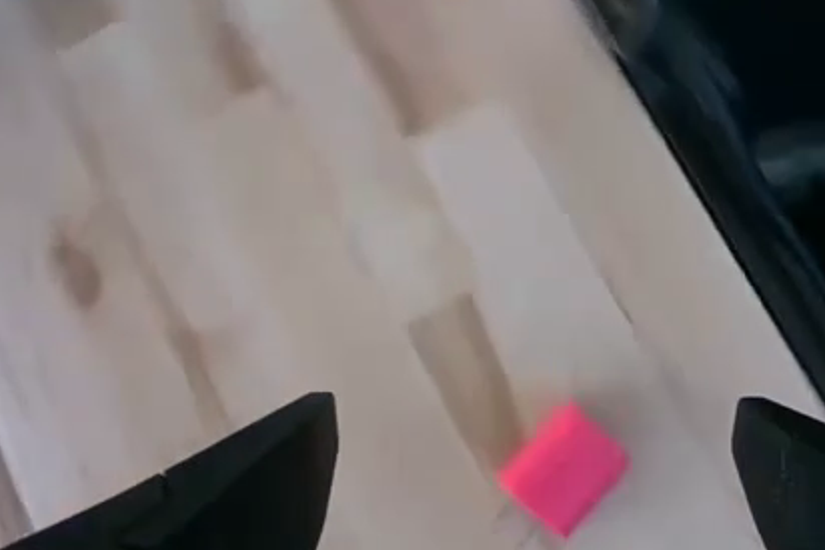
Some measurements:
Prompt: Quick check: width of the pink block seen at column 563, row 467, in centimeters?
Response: 4.1cm.

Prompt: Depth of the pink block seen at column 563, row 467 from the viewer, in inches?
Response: 9.3in.

